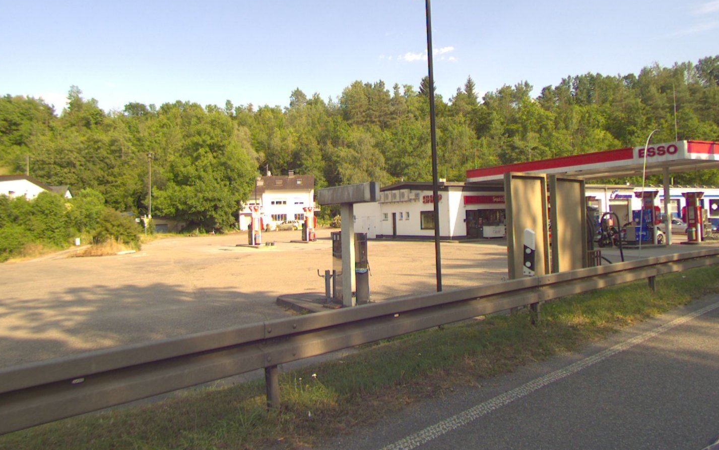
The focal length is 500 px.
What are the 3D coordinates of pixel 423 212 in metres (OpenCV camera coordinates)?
(5.12, -1.04, 41.01)

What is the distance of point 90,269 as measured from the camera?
2028 cm

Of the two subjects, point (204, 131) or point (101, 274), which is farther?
point (204, 131)

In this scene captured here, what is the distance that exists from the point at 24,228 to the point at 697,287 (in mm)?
46215

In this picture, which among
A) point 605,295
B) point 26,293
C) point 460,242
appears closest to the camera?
point 605,295

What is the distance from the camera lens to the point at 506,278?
6331mm

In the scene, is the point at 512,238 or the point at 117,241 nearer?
the point at 512,238

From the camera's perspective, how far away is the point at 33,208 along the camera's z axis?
4040 centimetres

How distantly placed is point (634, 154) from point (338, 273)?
2428cm

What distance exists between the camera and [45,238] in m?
40.3

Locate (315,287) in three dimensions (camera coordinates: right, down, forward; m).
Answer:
(-1.24, 1.66, 13.99)

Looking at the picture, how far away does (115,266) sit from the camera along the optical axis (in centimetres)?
2133

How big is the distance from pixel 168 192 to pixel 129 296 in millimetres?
56496

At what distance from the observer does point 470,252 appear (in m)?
26.3

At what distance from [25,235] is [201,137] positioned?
31.0m

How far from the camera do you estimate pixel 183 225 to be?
77114mm

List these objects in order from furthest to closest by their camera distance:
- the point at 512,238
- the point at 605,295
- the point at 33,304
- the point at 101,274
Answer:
the point at 101,274
the point at 33,304
the point at 605,295
the point at 512,238

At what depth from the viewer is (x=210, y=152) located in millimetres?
67853

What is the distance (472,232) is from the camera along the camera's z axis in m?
42.1

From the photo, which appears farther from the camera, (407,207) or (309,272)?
(407,207)

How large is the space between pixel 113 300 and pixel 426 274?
948 centimetres

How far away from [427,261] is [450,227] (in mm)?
17131

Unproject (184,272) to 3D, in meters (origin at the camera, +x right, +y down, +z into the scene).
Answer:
(-6.51, 1.71, 18.15)
